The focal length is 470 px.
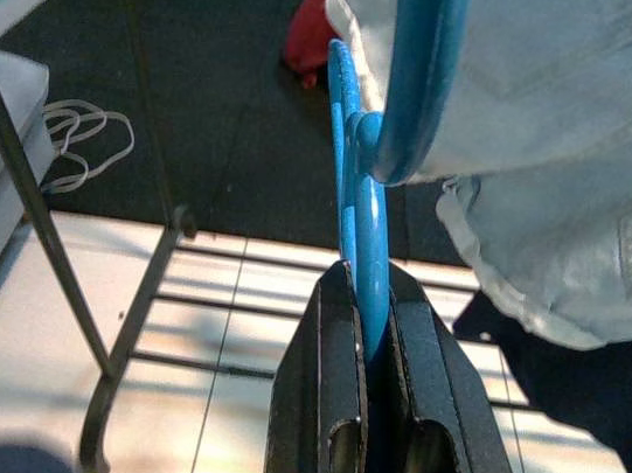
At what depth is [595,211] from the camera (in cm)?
29.5

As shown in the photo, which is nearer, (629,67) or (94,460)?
(629,67)

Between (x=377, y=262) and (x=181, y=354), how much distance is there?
0.855 metres

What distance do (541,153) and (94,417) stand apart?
0.656m

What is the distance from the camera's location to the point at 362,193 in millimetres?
85

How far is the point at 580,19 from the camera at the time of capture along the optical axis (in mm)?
258

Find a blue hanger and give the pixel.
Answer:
[366, 232]

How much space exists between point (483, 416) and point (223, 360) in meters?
0.853

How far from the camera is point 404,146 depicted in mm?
65

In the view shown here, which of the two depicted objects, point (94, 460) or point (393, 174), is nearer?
point (393, 174)

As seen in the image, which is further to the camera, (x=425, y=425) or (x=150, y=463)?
(x=150, y=463)

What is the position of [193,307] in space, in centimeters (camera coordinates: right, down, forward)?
(-24.1, 13.8, 93.0)

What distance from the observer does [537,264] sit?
13.10 inches

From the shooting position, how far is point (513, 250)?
35.2 centimetres

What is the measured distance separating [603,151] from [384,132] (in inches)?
10.44

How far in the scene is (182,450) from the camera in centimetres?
77.5

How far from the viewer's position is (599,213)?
0.293 m

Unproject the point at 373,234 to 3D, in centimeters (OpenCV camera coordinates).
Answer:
(1.0, -0.1, 8.4)
